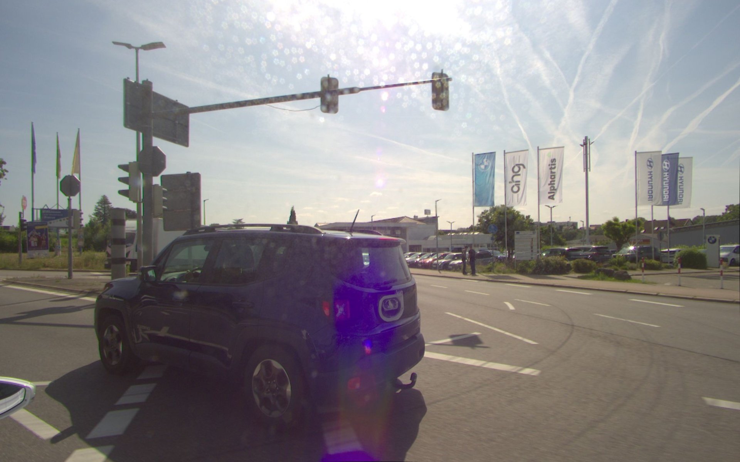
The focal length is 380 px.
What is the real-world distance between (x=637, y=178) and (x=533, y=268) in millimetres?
10958

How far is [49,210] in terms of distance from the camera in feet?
111

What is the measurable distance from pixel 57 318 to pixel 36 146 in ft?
116

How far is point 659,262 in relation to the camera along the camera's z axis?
2635 cm

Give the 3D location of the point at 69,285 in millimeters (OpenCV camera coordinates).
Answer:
(-11243, 1704, 14125)

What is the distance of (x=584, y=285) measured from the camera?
16422 mm

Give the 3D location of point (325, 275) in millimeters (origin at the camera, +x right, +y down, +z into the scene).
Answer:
(-347, 276, 2946)

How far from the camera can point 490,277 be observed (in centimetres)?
2208

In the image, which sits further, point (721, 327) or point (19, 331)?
point (721, 327)

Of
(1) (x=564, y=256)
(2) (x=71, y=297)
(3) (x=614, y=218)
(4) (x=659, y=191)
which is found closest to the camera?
(2) (x=71, y=297)

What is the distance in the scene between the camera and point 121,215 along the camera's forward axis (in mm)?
12223

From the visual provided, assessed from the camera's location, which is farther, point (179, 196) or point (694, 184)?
point (694, 184)

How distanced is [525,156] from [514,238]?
5.45m

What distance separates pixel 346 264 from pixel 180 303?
6.27 feet

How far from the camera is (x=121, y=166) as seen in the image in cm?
1120

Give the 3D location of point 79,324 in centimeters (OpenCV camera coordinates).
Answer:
(-551, 158, 717)

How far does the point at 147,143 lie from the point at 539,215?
2269 cm

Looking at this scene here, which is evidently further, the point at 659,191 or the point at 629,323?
the point at 659,191

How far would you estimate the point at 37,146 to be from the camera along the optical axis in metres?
33.3

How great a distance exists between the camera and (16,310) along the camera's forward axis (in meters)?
8.81

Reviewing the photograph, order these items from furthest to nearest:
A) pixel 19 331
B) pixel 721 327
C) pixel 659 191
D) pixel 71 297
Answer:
pixel 659 191 → pixel 71 297 → pixel 721 327 → pixel 19 331

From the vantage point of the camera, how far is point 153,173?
1162 cm

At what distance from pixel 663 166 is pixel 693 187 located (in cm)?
318
